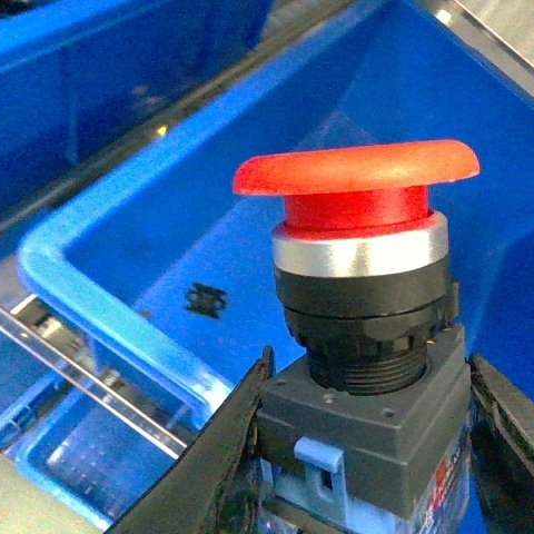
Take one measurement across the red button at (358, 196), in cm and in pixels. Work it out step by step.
Physical size ≈ 1.2 cm
Edge pixels: (354, 148), (361, 228)
Size in the image = √((361 − 354)² + (228 − 148)²) = 80 px
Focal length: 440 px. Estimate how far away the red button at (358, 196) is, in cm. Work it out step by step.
Distance = focal length × physical size / size in the image = 440 × 1.2 / 80 = 6.6 cm
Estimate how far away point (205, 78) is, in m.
0.52
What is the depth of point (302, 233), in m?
0.07
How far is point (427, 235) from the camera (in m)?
0.07
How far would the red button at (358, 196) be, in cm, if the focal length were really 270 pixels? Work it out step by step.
Distance = focal length × physical size / size in the image = 270 × 1.2 / 80 = 4.0 cm
